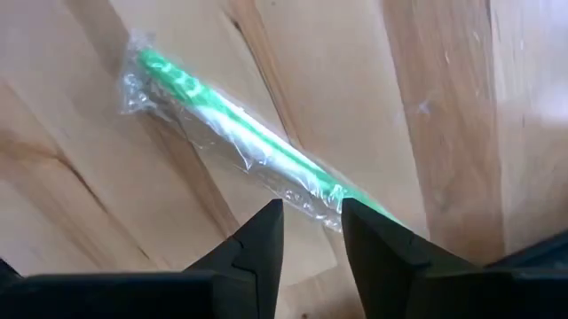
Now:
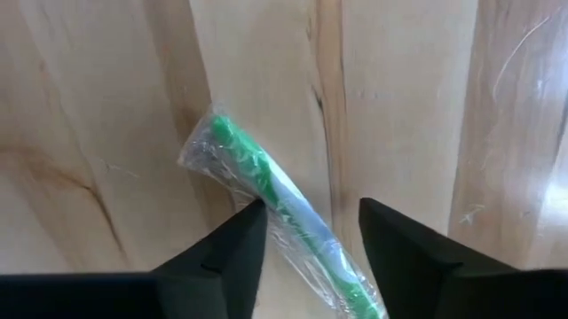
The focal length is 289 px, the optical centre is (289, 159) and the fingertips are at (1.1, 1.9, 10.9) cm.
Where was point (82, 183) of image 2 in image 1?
[50, 153]
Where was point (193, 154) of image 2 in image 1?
[134, 98]
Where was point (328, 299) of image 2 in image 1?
[310, 209]
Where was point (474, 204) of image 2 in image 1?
[424, 91]
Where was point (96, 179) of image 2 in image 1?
[59, 144]
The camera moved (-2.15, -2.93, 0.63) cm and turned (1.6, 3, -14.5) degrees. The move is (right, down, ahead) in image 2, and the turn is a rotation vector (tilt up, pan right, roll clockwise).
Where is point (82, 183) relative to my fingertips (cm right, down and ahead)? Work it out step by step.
In image 1: (50, 153)
Lens distortion: small
Without the rotation = (50, 153) rotated by (-1.6, -3, 14.5) degrees = (33, 97)
Disparity in y = 97 - 183 = -86 px
Pixels from centre = 97 - 159 = -62 px
Depth = (focal length × move down - pixels from centre × move ahead) / disparity = (289 × (-2.93) - (-62) × 0.63) / (-86) = (-846.77 - (-39.06)) / (-86) = -807.71 / (-86) = 9.4 cm
Right of the camera = (x - centre x) × depth / focal length = (82 - 289) × 9.4 / 289 = -6.7 cm
Down from the camera = (y - centre y) × depth / focal length = (183 - 159) × 9.4 / 289 = 0.8 cm
From the fingertips = (right, down, depth) - fingertips = (-6.7, 0.8, 9.4) - (1.1, 1.9, 10.9) = (-7.8, -1.1, -1.5) cm
Between the fingers? no
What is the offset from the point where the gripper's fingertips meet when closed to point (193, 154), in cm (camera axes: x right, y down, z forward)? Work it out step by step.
In image 1: (134, 98)
Lens distortion: small
Without the rotation = (134, 98) rotated by (-1.6, -3, 14.5) degrees = (135, 65)
Disparity in y = 65 - 154 = -89 px
Pixels from centre = 65 - 159 = -94 px
Depth = (focal length × move down - pixels from centre × move ahead) / disparity = (289 × (-2.93) - (-94) × 0.63) / (-89) = (-846.77 - (-59.22)) / (-89) = -787.55 / (-89) = 8.8 cm
Right of the camera = (x - centre x) × depth / focal length = (193 - 289) × 8.8 / 289 = -2.9 cm
Down from the camera = (y - centre y) × depth / focal length = (154 - 159) × 8.8 / 289 = -0.2 cm
From the fingertips = (right, down, depth) - fingertips = (-2.9, -0.2, 8.8) - (1.1, 1.9, 10.9) = (-4.0, -2.1, -2.1) cm
Between the fingers? no
